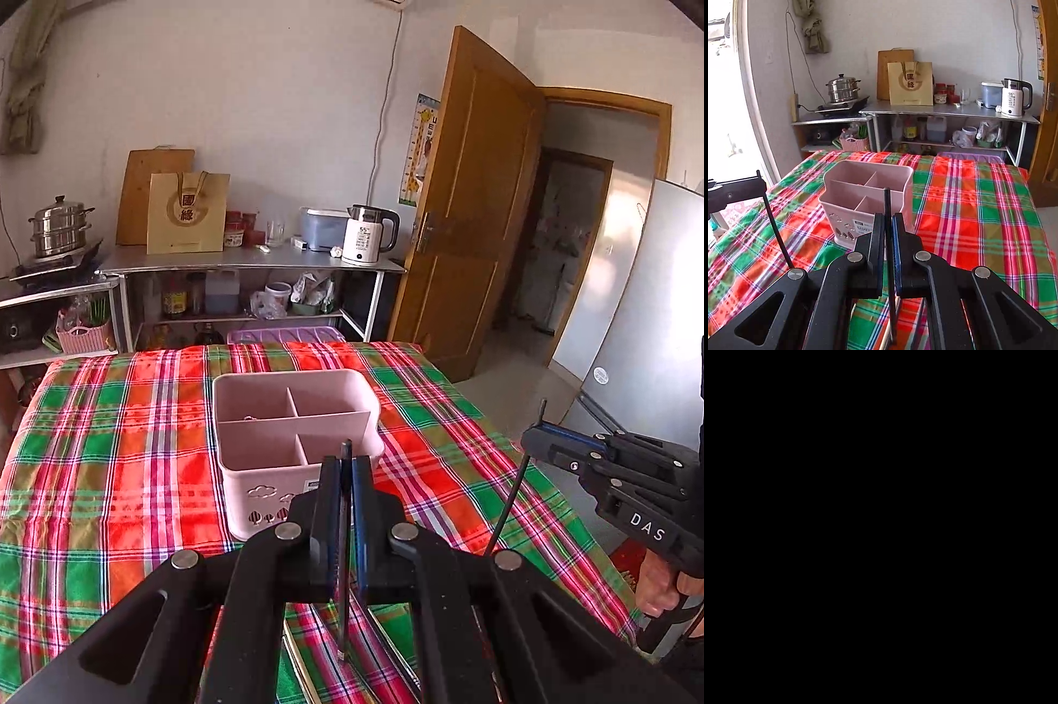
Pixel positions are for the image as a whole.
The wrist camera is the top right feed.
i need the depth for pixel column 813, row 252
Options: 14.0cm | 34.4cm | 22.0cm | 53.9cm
34.4cm
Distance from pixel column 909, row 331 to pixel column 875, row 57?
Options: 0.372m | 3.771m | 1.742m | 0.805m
1.742m
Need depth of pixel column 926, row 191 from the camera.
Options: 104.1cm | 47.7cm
47.7cm
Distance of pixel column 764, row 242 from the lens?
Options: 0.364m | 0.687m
0.364m
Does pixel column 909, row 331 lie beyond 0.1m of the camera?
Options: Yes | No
Yes
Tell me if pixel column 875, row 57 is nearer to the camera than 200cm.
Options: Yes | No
Yes
